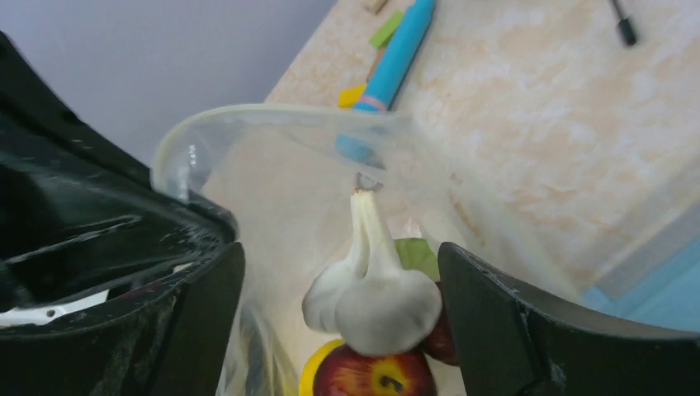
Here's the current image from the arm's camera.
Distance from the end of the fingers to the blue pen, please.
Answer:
About 30 centimeters
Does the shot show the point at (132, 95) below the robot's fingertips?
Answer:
No
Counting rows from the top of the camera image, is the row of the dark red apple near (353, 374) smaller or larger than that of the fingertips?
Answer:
Larger
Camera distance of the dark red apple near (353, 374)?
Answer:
About 23 centimeters
